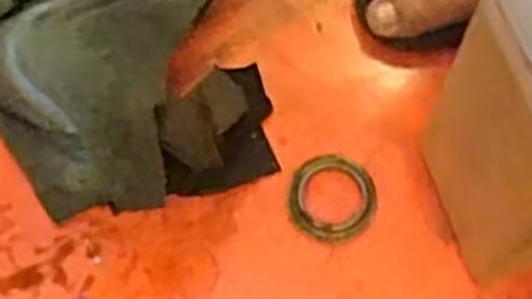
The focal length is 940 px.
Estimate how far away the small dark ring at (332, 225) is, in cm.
53.0
